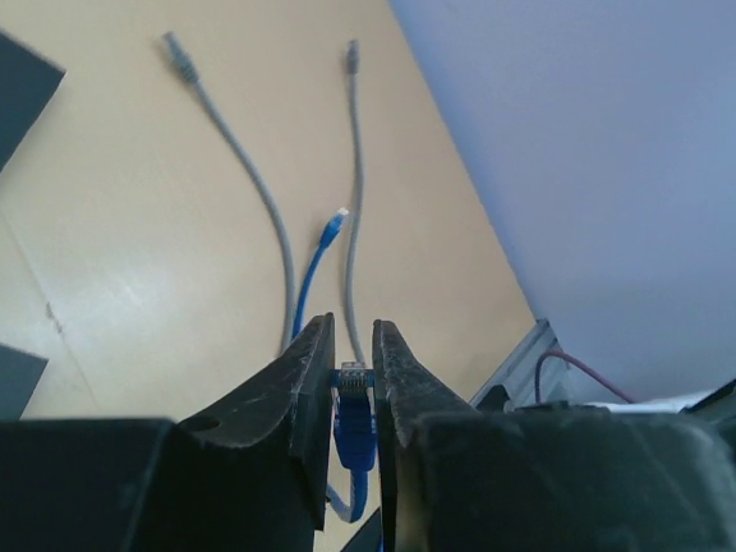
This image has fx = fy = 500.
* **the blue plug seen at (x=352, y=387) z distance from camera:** 13.5cm
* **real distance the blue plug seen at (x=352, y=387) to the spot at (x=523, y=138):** 65.3cm
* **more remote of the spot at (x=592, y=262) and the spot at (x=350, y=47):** the spot at (x=592, y=262)
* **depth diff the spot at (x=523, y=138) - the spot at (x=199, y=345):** 33.6cm
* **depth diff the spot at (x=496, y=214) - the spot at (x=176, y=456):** 72.0cm
